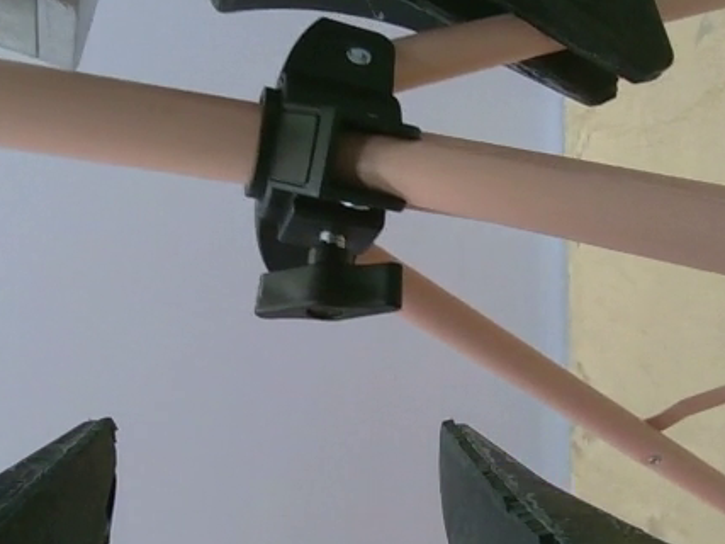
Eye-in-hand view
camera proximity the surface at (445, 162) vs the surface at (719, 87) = surface at (445, 162)
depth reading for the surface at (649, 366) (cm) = 50.1
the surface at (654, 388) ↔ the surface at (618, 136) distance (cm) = 20.1
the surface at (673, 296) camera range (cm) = 48.8
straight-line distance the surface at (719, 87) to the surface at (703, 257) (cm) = 38.7
